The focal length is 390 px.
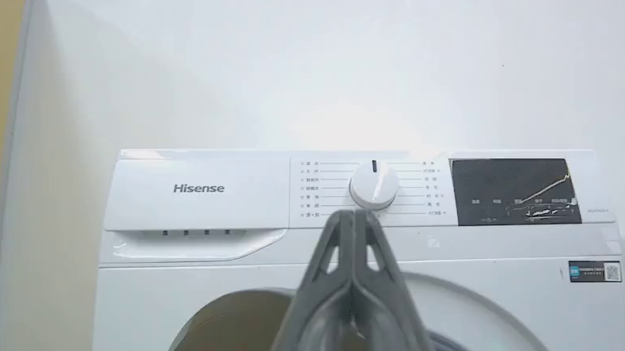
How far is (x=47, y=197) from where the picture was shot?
0.999 m

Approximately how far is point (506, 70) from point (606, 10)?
0.345m

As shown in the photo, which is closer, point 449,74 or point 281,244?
point 281,244

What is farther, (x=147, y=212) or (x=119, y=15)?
(x=119, y=15)

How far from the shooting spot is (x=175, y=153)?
49.2 centimetres

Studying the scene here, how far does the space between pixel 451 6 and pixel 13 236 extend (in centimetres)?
123.0

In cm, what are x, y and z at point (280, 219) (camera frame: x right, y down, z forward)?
(-3.7, 5.2, 45.5)

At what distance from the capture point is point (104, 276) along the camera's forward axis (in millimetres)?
441

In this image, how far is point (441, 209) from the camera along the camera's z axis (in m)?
0.450

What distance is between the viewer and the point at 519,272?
424 millimetres

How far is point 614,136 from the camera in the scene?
919 millimetres

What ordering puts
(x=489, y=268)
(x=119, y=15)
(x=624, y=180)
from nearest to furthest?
(x=489, y=268)
(x=624, y=180)
(x=119, y=15)

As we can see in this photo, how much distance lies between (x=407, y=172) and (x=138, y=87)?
817 mm

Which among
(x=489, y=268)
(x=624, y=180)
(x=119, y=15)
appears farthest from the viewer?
(x=119, y=15)

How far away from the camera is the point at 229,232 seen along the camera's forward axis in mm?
458

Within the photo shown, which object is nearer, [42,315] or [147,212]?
[147,212]

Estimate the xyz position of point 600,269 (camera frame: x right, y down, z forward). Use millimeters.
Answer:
(338, 111, 417)

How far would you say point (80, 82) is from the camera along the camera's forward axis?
1.050 meters

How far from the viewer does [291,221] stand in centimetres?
45.4

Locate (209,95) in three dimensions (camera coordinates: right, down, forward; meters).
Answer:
(-0.257, -0.197, 1.021)

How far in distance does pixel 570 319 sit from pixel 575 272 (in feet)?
0.177

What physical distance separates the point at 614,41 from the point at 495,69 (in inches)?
13.68

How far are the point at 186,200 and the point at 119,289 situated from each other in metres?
0.117
